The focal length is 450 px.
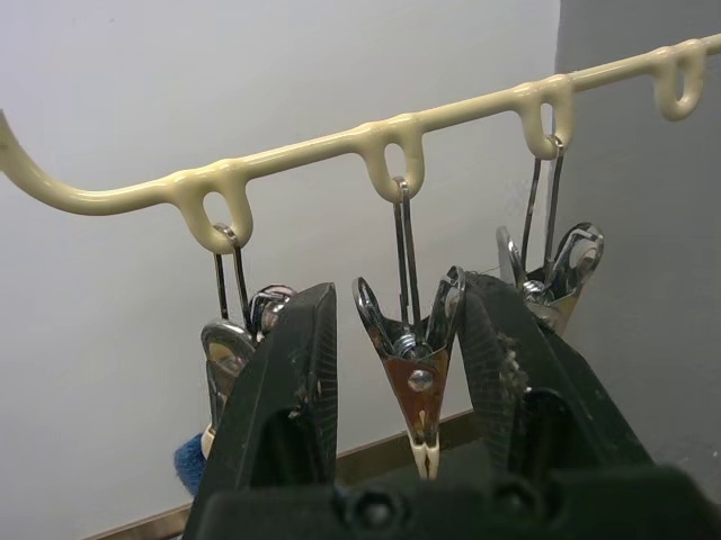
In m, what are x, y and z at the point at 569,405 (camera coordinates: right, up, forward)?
(0.030, -0.020, 0.063)

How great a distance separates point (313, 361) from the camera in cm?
7.3

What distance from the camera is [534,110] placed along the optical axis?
0.411ft

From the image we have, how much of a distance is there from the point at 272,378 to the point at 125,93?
703 mm

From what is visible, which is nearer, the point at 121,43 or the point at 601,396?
the point at 601,396

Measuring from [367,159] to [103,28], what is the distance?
678mm

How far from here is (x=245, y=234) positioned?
0.359ft

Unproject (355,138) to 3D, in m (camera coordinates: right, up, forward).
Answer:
(-0.002, 0.030, 0.106)

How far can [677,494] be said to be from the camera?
4.5 cm

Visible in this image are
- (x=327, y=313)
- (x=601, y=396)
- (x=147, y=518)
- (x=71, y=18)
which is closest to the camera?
(x=601, y=396)

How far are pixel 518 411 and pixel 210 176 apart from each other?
0.258 feet

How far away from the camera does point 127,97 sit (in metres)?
0.63

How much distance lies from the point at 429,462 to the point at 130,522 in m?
1.01

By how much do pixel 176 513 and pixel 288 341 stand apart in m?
1.00

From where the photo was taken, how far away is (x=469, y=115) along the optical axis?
117 millimetres

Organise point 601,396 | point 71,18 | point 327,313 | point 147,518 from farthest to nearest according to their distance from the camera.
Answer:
point 147,518, point 71,18, point 327,313, point 601,396

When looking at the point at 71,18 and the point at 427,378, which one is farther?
the point at 71,18

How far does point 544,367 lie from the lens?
6.8cm

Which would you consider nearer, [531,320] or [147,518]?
[531,320]

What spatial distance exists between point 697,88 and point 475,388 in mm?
137

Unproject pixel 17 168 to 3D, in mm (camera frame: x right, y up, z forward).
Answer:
(-83, 23, 104)

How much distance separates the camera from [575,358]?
0.07 metres

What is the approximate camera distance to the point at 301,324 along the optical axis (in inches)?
3.23
